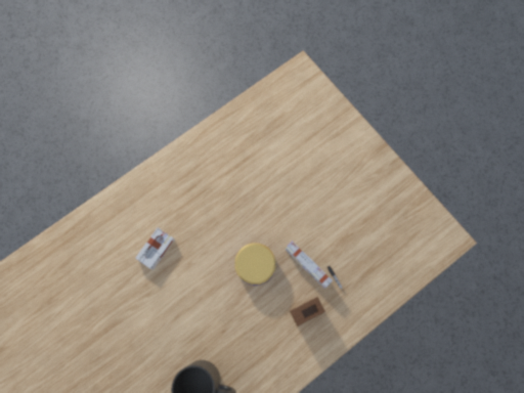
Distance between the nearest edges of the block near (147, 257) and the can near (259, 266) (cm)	14.0
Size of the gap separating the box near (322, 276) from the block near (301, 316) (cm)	2.5
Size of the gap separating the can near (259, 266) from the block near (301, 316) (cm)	7.4
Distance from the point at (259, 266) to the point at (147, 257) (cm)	23.9
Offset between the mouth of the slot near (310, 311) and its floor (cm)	1.4
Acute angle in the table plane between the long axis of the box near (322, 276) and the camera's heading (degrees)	41
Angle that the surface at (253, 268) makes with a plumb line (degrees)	90
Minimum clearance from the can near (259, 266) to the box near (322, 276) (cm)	2.8
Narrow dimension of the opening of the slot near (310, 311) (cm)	1.7
